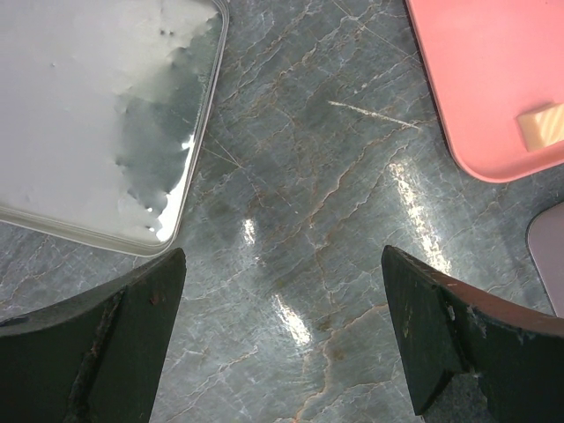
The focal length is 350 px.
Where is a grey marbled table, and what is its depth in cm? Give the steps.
Pixel: (308, 175)
Opposite edges: (187, 201), (524, 238)
Size in the image = sqrt((524 - 187)^2 + (238 - 201)^2) = 339 px
Real size ≈ 24.6 cm
Distance = focal length * real size / size in the image = 350 * 24.6 / 339 = 25.4 cm
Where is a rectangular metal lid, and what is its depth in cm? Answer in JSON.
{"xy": [79, 132], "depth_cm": 23.6}
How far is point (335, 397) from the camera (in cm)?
26.3
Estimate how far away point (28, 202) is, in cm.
24.2
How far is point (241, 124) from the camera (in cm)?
23.9
